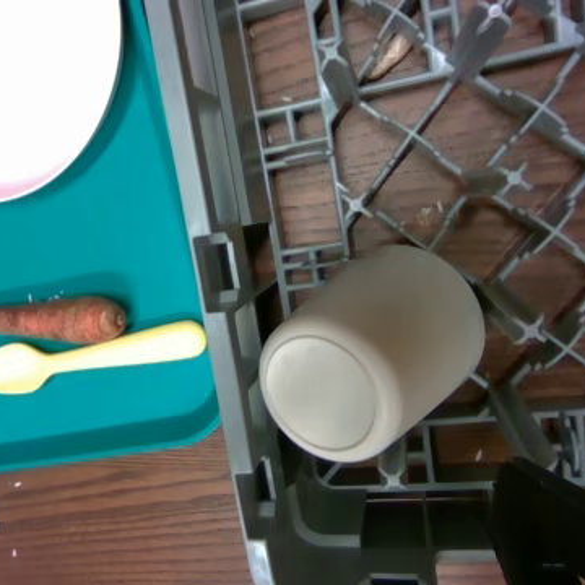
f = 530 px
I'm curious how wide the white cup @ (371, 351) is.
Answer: The physical width of the white cup @ (371, 351) comes out to 57mm.
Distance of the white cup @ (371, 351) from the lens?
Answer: The white cup @ (371, 351) appears at a camera distance of 172mm.
